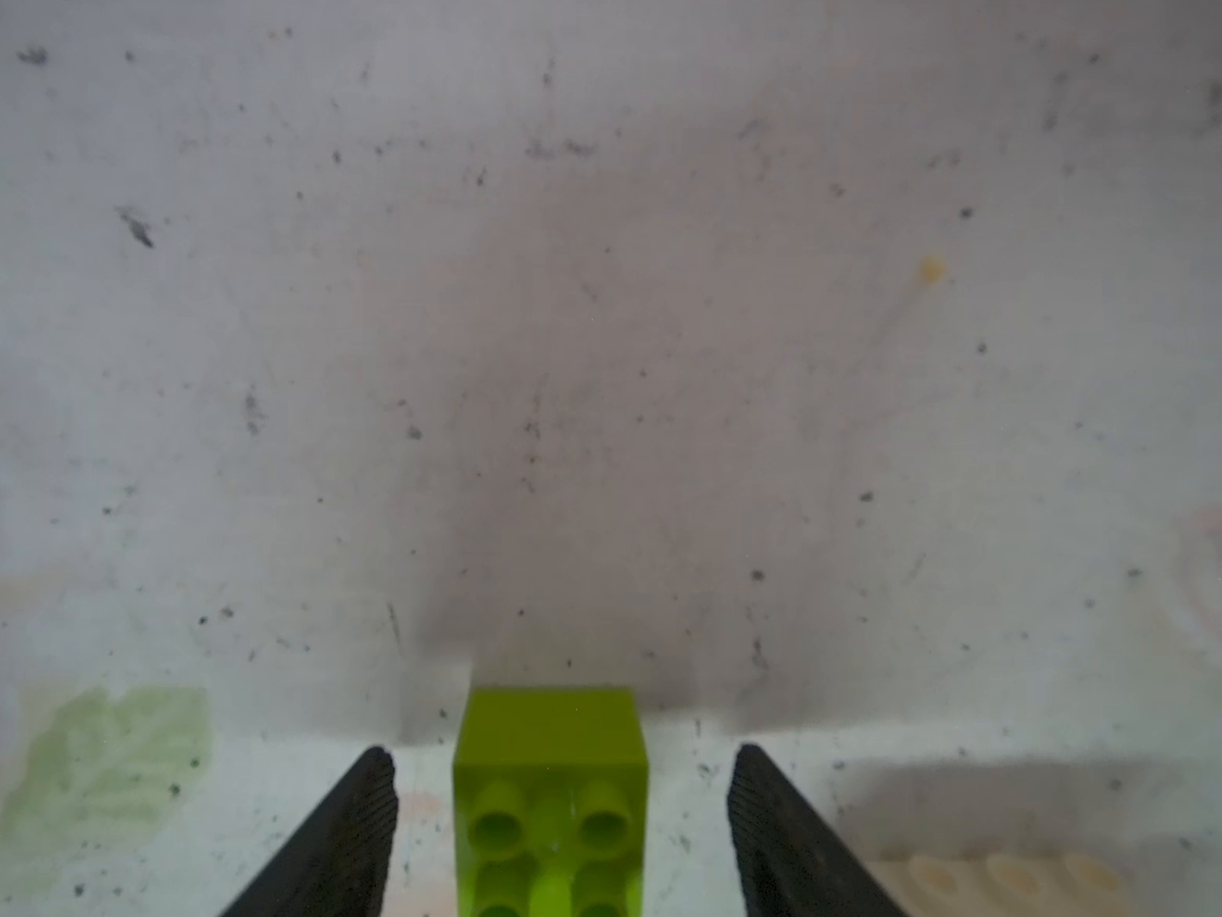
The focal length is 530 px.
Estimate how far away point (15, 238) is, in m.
0.084
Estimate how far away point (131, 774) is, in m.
0.106
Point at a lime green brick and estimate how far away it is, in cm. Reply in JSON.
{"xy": [553, 763], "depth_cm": 8.1}
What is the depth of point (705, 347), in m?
0.089
